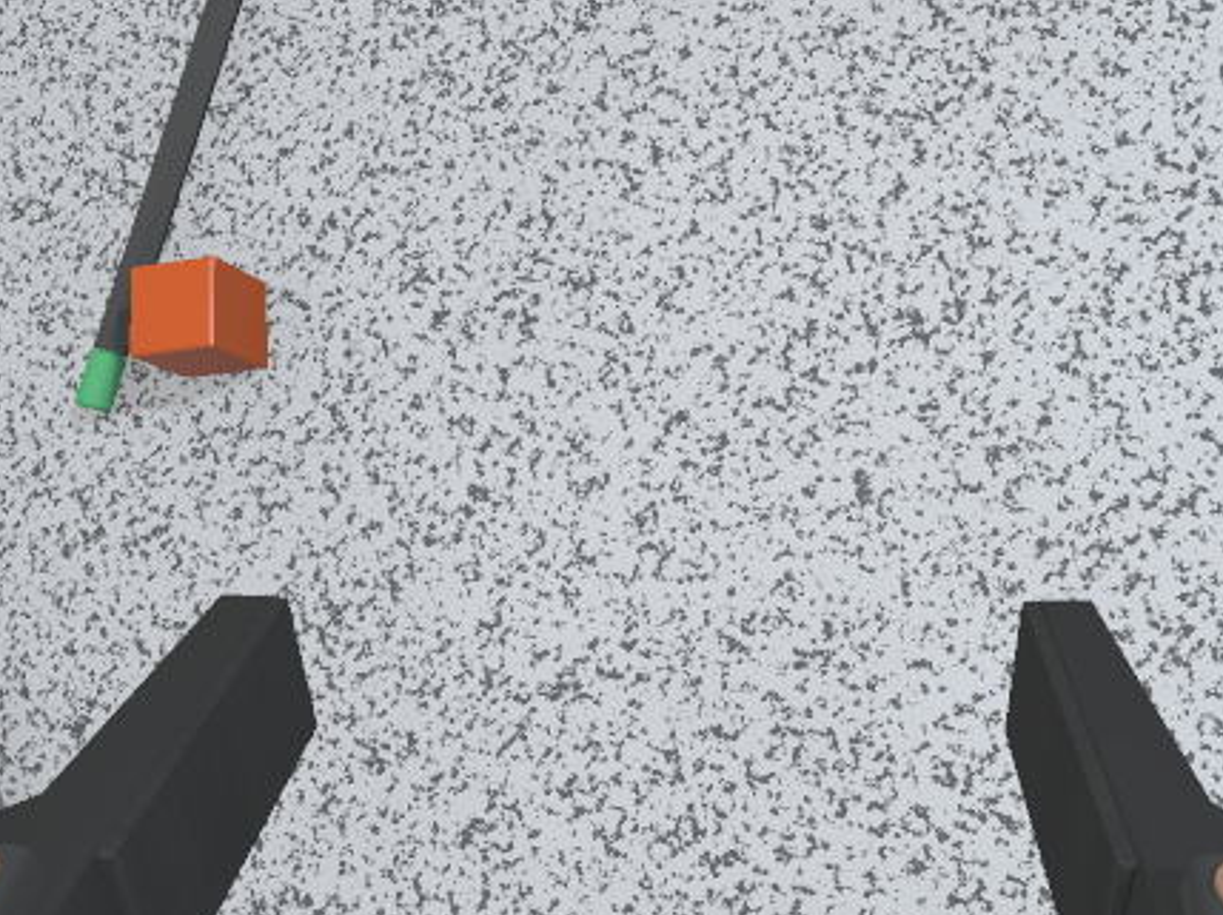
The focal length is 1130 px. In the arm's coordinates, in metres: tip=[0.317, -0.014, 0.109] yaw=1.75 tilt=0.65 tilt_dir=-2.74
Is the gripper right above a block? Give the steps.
Block: pixel (198, 317)
Where the gripper would land if it went straight down: (822, 659)
Gap right in the picture ≈ -0.139 m
Gap up in the picture ≈ 0.076 m
Picture right, in the arm's axes = (cos(yaw), sin(yaw)) = (cos(1.75), sin(1.75)) = (-0.178, 0.984)
Picture up, in the arm's axes = (-sin(yaw), cos(yaw)) = (-0.984, -0.178)
Move = gap right × picture right + gap up × picture up = -0.139 × (-0.178, 0.984) + 0.076 × (-0.984, -0.178) = (-0.050, -0.150) m
Goal = tip + move = (0.317, -0.014) + (-0.050, -0.150) = (0.267, -0.164) m
Length of the move = √((-0.050)² + (-0.150)²) = 0.158 m
Lined up (within 0.02 m)? 0.158 ≥ 0.02, so no
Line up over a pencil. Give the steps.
Pencil: pixel (178, 138)
Where the gripper would land if it went straight down: (822, 659)
Gap right in the picture ≈ -0.159 m
Gap up in the picture ≈ 0.127 m
Picture right, in the arm's axes = (cos(yaw), sin(yaw)) = (cos(1.75), sin(1.75)) = (-0.178, 0.984)
Picture up, in the arm's axes = (-sin(yaw), cos(yaw)) = (-0.984, -0.178)
Move = gap right × picture right + gap up × picture up = -0.159 × (-0.178, 0.984) + 0.127 × (-0.984, -0.178) = (-0.097, -0.179) m
Goal = tip + move = (0.317, -0.014) + (-0.097, -0.179) = (0.220, -0.193) m
Length of the move = √((-0.097)² + (-0.179)²) = 0.204 m
Lined up already (within 0.02 m)? 0.204 ≥ 0.02, so no
